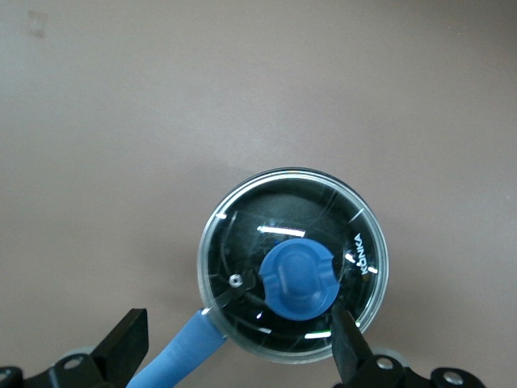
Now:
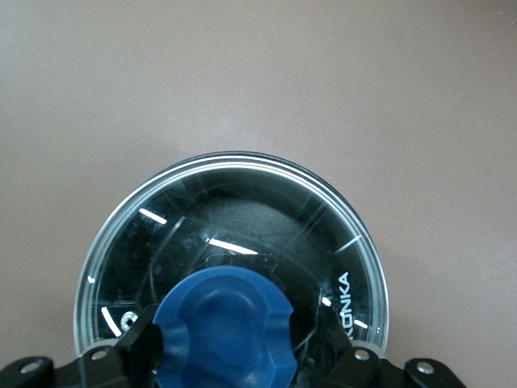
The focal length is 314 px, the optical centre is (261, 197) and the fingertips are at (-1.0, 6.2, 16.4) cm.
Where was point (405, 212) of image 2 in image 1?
[395, 187]
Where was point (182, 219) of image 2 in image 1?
[252, 216]
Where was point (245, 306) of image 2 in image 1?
[307, 258]
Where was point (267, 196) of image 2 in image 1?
[298, 191]
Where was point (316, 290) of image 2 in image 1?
[340, 247]
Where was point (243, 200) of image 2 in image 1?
[283, 196]
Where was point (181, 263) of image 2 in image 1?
[260, 242]
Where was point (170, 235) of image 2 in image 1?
[249, 227]
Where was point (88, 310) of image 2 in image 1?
[207, 280]
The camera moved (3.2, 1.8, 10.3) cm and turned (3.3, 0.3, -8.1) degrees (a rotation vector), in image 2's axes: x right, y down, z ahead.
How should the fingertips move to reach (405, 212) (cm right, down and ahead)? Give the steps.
Same point in image 1: (395, 187)
Lens distortion: small
Without the rotation = (395, 187) rotated by (-3.3, -0.3, 8.1) degrees = (392, 224)
Disparity in x = 392 − 405 = -13 px
Pixels from centre = 392 − 261 = 131 px
Depth = (focal length × move right − pixels from centre × move ahead) / disparity = (314 × 3.2 − 131 × 10.3) / (-13) = (1004.8 − 1349.3) / (-13) = -344.5 / (-13) = 26.5 cm
Right of the camera = (x − centre x) × depth / focal length = (405 − 261) × 26.5 / 314 = 12.2 cm
Down from the camera = (y − centre y) × depth / focal length = (212 − 197) × 26.5 / 314 = 1.3 cm
From the fingertips = (right, down, depth) − fingertips = (12.2, 1.3, 26.5) − (-1.0, 6.2, 16.4) = (13.2, -4.9, 10.1) cm
Between the fingers? no
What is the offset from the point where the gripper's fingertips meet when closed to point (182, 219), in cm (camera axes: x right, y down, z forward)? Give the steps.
Same point in image 1: (252, 216)
Lens distortion: small
Without the rotation = (252, 216) rotated by (-3.3, -0.3, 8.1) degrees = (246, 233)
Disparity in x = 246 − 182 = 64 px
Pixels from centre = 246 − 261 = -15 px
Depth = (focal length × move right − pixels from centre × move ahead) / disparity = (314 × 3.2 − (-15) × 10.3) / 64 = (1004.8 − (-154.5)) / 64 = 1159.3 / 64 = 18.1 cm
Right of the camera = (x − centre x) × depth / focal length = (182 − 261) × 18.1 / 314 = -4.6 cm
Down from the camera = (y − centre y) × depth / focal length = (219 − 197) × 18.1 / 314 = 1.3 cm
From the fingertips = (right, down, depth) − fingertips = (-4.6, 1.3, 18.1) − (-1.0, 6.2, 16.4) = (-3.6, -4.9, 1.7) cm
Between the fingers? no
